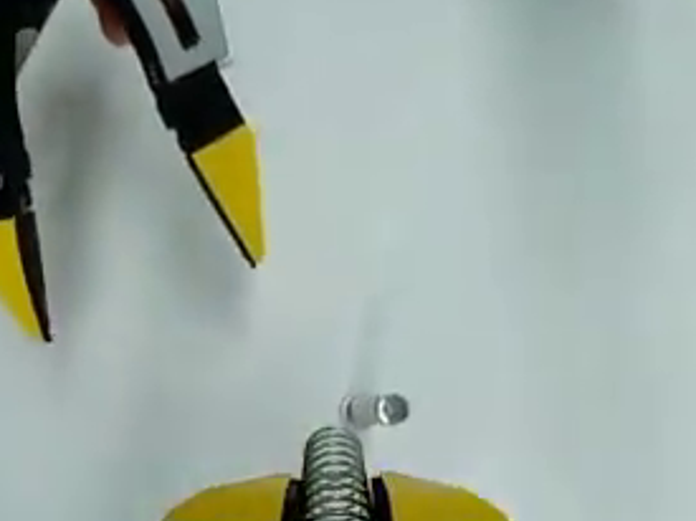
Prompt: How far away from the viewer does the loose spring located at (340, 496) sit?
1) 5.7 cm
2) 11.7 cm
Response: 2

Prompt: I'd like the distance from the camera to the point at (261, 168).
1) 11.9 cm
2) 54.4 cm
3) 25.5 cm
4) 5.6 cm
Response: 3

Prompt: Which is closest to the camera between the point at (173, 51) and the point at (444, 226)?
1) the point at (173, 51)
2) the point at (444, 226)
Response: 1

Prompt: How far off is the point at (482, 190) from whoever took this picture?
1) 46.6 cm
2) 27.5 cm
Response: 2

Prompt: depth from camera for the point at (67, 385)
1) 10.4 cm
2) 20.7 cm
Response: 2

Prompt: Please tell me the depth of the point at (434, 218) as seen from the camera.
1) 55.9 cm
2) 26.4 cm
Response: 2

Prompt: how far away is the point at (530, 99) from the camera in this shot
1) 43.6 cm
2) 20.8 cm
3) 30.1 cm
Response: 3

